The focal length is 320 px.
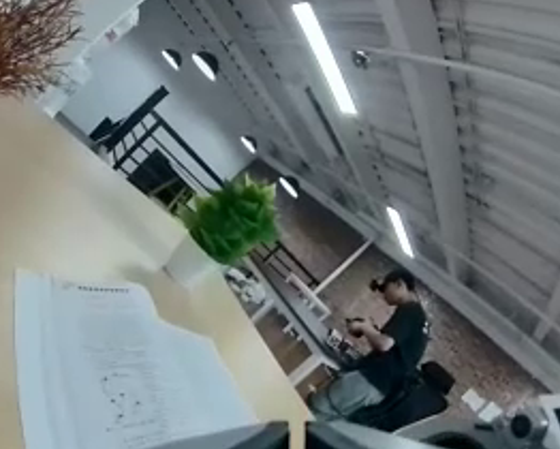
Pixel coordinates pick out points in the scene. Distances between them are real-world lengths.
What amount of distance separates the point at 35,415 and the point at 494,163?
11.210 feet

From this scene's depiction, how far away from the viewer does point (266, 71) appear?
197.24 inches

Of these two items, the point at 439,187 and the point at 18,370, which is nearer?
the point at 18,370

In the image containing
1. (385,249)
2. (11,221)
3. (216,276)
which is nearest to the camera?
(11,221)

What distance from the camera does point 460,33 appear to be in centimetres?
202.8

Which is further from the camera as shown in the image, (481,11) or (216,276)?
(481,11)

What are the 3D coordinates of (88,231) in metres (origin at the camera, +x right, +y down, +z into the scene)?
(-0.330, 0.007, 0.521)

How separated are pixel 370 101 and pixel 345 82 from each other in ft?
3.16

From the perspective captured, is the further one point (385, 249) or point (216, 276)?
point (385, 249)

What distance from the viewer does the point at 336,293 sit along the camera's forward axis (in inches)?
180.31

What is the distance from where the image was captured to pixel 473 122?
2588mm

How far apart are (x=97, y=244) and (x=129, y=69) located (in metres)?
5.43

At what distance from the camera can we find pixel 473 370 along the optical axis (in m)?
3.69

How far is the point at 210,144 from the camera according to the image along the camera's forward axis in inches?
206.37

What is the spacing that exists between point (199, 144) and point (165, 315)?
5.03 metres

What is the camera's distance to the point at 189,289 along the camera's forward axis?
720mm

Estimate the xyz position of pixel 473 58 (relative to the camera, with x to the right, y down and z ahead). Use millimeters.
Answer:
(1429, -1300, 2099)

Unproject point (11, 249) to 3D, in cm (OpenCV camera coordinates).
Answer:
(-31.1, 2.1, 32.0)

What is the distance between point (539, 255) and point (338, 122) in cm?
295.2

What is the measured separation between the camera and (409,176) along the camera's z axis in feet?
13.40

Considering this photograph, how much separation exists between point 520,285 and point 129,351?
4471 mm

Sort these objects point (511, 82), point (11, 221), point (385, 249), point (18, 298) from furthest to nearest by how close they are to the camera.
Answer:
point (385, 249), point (511, 82), point (11, 221), point (18, 298)

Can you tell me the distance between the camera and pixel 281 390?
0.66 metres
